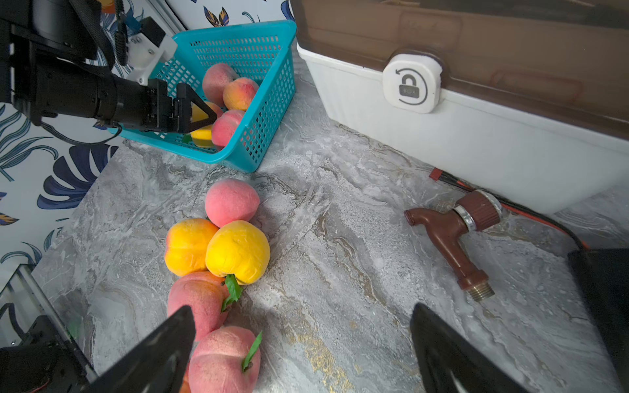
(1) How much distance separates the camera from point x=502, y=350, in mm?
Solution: 210
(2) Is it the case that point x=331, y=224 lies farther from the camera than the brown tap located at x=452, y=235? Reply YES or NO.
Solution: YES
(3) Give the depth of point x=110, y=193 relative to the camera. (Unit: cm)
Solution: 53.3
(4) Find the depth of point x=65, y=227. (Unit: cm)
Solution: 54.2
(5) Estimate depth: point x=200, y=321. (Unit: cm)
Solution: 25.5
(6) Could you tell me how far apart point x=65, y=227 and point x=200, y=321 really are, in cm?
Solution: 55.5
